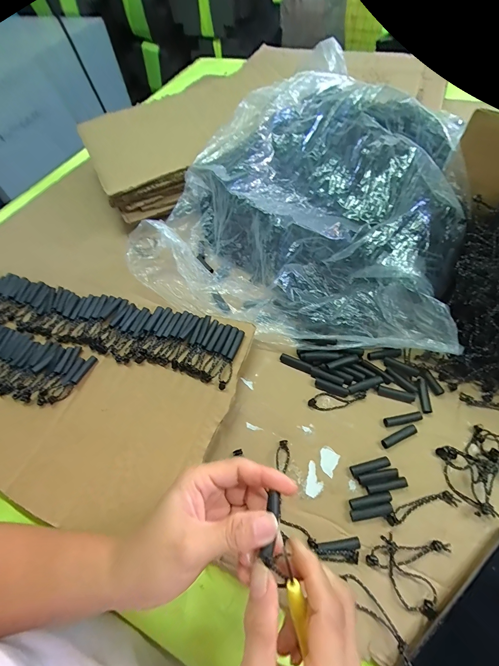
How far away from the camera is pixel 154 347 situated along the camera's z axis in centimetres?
36.3

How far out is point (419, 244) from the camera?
1.057ft

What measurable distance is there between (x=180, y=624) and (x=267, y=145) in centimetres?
54.7

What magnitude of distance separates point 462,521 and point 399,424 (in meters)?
0.091

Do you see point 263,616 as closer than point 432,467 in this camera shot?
Yes

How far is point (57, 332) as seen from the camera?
0.394 metres

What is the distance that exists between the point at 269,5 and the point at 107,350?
5.380ft

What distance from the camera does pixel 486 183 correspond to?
33.5 cm

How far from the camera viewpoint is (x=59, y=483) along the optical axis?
0.955ft

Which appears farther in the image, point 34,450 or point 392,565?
point 34,450

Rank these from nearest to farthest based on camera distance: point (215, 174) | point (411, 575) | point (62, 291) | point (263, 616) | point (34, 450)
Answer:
1. point (263, 616)
2. point (411, 575)
3. point (34, 450)
4. point (215, 174)
5. point (62, 291)

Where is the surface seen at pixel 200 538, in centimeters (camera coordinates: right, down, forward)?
(-2.9, 12.0, 17.6)

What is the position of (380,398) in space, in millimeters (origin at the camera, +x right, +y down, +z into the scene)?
(142, 70, 326)

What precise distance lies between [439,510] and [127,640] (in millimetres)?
292

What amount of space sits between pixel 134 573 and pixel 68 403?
227mm

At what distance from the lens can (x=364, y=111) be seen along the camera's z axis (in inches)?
17.12

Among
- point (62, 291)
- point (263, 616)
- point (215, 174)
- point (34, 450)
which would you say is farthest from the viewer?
point (62, 291)

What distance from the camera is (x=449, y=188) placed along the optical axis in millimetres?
349

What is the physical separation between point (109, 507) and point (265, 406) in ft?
0.574

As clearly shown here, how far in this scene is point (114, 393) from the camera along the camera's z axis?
1.127 feet

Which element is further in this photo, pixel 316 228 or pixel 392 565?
pixel 316 228

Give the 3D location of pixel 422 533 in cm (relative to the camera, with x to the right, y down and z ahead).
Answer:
(15.1, 17.5, 26.3)

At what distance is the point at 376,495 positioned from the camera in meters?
0.276
